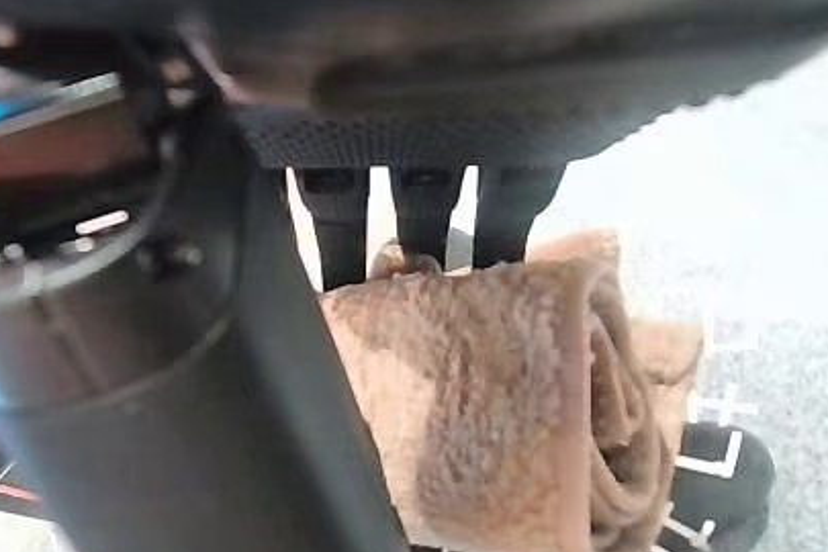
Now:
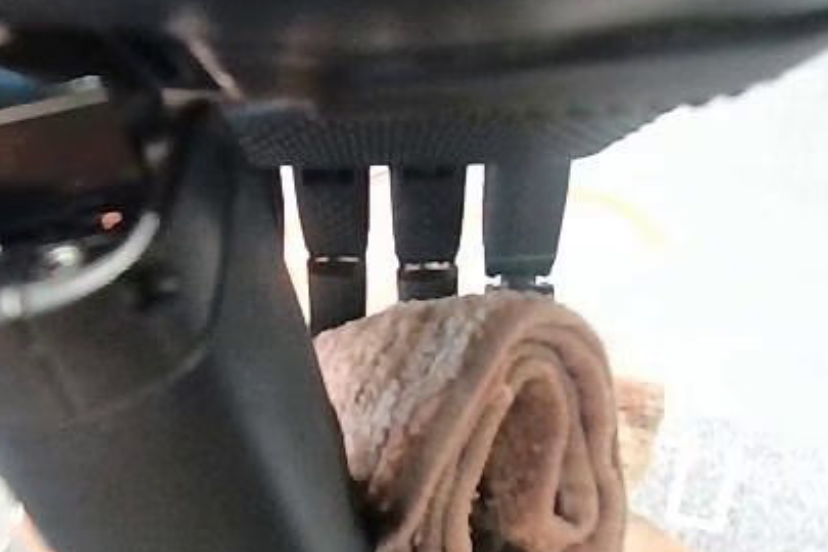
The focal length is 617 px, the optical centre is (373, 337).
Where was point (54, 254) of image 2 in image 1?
moved
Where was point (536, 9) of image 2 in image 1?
on the gripper
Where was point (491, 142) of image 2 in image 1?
on the gripper
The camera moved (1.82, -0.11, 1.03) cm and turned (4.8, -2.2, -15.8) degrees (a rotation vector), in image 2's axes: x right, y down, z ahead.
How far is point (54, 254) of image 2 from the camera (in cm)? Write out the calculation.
Same point in image 1: it moved, so can't triangulate
Depth: about 5.9 cm
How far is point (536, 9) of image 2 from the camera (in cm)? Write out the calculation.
Same point in image 1: it moves with the camera, so can't triangulate
Depth: about 5.2 cm
